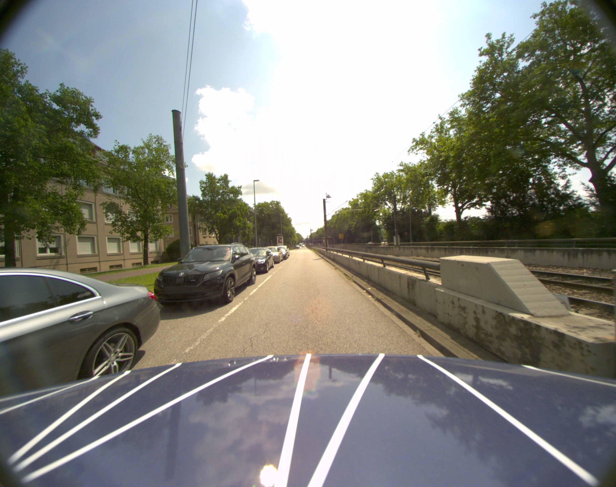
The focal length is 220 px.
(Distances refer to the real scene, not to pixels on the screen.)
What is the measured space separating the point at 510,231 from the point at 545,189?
15.7ft

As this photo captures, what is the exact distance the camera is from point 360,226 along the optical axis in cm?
7008

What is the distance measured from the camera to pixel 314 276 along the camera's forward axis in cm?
1121

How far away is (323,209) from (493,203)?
21.3m

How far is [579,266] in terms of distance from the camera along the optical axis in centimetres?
890

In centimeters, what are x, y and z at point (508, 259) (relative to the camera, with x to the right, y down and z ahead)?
(1103, 76, 1196)

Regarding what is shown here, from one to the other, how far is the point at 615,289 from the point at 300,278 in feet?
33.9

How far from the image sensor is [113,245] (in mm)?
26089

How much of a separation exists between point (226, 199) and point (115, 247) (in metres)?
19.8

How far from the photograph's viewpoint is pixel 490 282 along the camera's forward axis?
256 centimetres

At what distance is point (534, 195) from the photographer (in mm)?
21614

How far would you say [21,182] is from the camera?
1147cm

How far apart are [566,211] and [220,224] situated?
151ft

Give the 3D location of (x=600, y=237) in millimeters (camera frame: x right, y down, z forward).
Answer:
(21127, -626, 15707)

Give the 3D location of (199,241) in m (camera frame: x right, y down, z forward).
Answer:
(-22.50, -0.97, 44.46)

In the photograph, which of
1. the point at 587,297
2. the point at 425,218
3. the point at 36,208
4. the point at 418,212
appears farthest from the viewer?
the point at 418,212

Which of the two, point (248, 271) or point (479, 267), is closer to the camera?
point (248, 271)

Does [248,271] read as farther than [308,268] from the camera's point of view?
No

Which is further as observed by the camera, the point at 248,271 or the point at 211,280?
the point at 248,271

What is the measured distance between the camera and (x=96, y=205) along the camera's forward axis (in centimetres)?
2398

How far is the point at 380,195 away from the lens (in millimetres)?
48366

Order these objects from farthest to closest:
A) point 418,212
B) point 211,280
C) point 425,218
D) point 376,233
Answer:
point 376,233 → point 418,212 → point 425,218 → point 211,280

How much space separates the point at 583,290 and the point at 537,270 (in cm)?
414
